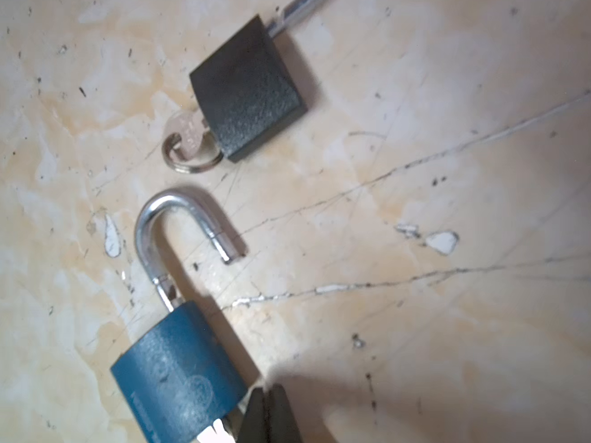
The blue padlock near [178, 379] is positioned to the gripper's left.
